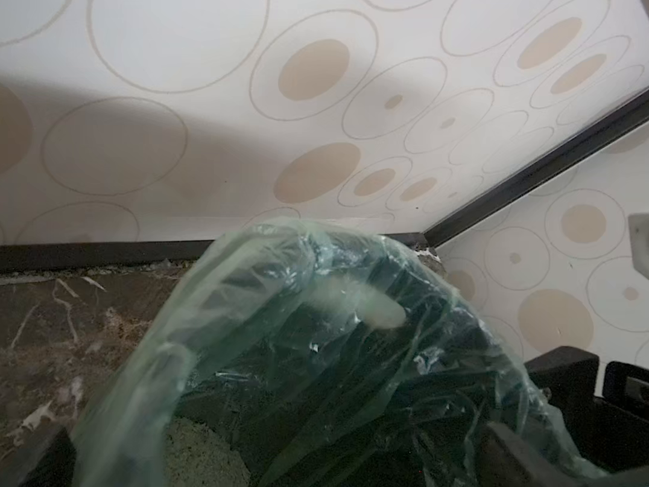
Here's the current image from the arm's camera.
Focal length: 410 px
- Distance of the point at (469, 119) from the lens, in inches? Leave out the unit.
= 19
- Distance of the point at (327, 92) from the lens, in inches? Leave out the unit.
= 13
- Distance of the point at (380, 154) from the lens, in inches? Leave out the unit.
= 19
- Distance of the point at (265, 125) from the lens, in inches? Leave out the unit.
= 13
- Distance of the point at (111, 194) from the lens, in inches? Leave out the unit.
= 13
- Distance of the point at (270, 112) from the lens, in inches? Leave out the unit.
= 13
